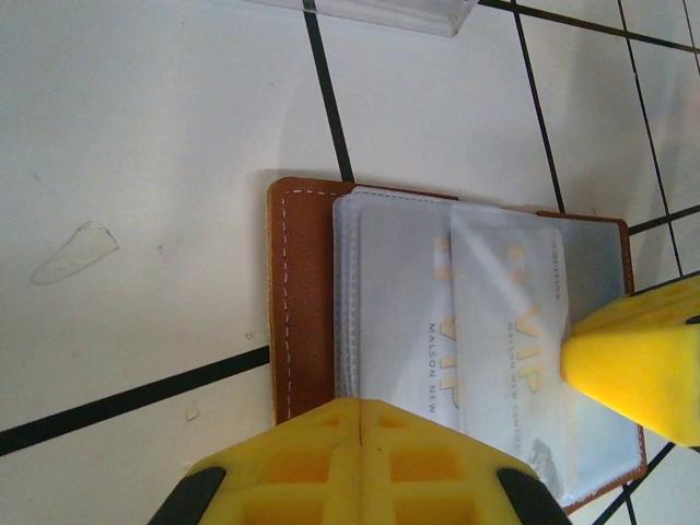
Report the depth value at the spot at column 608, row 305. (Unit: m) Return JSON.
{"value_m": 0.157}
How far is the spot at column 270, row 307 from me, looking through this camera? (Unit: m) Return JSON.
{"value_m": 0.097}
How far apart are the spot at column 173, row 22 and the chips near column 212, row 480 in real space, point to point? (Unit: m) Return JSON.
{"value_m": null}
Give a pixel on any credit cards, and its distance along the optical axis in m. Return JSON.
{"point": [498, 317], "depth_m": 0.124}
